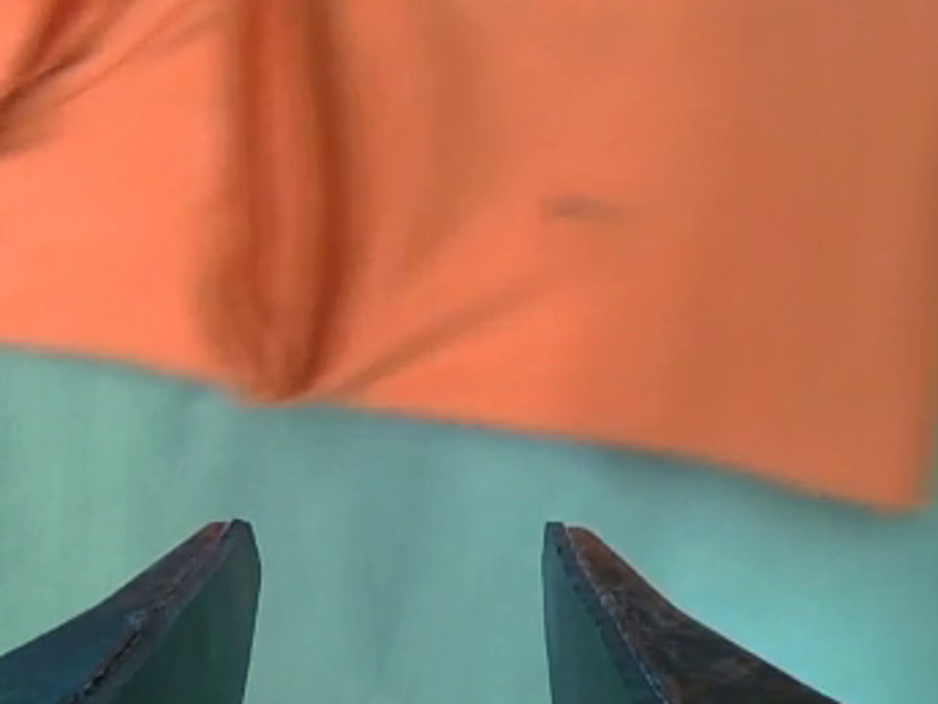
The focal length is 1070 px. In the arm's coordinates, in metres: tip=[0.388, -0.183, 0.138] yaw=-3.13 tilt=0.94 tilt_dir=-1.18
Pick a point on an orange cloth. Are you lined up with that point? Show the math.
Orange cloth: at (504, 93)
Where the gripper would land if lowered straight down: (646, 471)
Offset right in the image ~ -0.032 m
Offset up in the image ~ 0.093 m
Image right, in the arm's axes = (cos(yaw), sin(yaw)) = (cos(-3.13), sin(-3.13)) = (-1.000, -0.012)
Image up, in the arm's axes = (-sin(yaw), cos(yaw)) = (0.012, -1.000)
Move = offset right * image right + offset up * image up = -0.032 * (-1.000, -0.012) + 0.093 * (0.012, -1.000) = (0.033, -0.093) m
Target = tip + move = (0.388, -0.183) + (0.033, -0.093) = (0.421, -0.276) m
Distance to move = sqrt(0.033**2 + (-0.093)**2) = 0.099 m
Lined up (within 0.02 m)? 0.099 >= 0.02, so no
